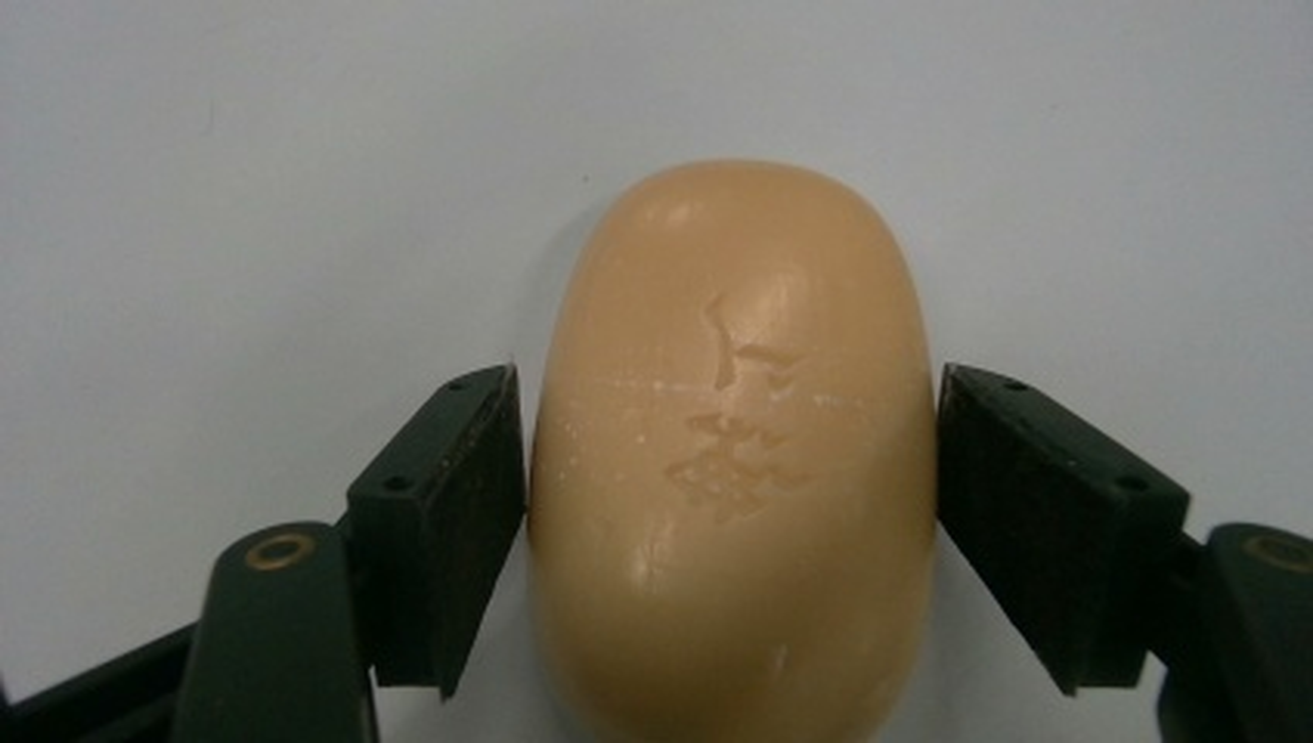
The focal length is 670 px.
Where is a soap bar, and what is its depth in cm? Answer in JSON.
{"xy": [732, 496], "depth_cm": 7.6}
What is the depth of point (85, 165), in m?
0.136
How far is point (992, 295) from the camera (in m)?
0.121
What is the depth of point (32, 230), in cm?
13.2
